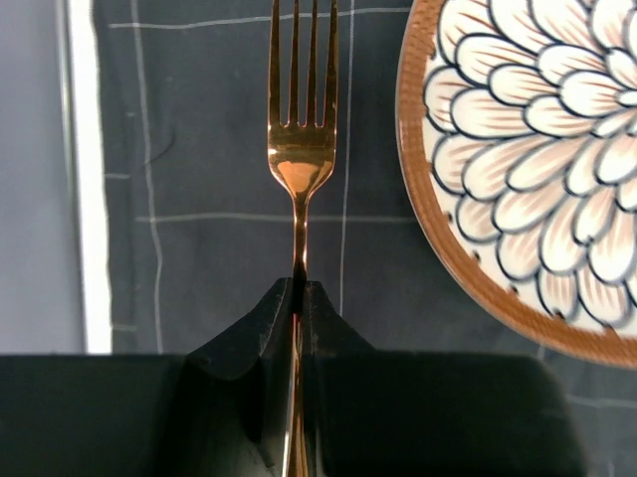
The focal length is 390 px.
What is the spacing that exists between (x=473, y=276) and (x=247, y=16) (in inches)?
5.76

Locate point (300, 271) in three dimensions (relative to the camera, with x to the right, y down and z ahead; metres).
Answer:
(-0.005, 0.010, 0.143)

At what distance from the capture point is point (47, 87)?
0.649ft

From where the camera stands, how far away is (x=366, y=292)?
190mm

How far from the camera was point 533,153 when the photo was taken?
16.2 centimetres

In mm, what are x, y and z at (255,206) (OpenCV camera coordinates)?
(-29, -19, 190)

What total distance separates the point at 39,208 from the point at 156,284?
0.082 metres

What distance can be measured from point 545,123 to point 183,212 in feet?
0.554

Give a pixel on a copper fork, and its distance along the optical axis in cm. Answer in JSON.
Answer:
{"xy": [302, 149], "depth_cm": 13.3}

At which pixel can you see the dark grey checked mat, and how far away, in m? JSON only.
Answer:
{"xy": [199, 199], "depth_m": 0.193}

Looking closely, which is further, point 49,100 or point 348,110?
point 49,100

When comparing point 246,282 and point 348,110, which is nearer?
point 348,110

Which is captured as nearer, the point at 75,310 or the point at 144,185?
the point at 144,185

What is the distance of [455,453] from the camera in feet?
0.095

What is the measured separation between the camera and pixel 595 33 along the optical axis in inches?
5.83

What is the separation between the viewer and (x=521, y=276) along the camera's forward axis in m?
0.164

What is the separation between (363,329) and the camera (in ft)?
0.639

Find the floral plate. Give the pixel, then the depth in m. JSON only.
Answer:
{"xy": [537, 159], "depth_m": 0.162}

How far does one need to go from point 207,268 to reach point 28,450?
0.577ft

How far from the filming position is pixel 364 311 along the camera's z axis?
192 mm
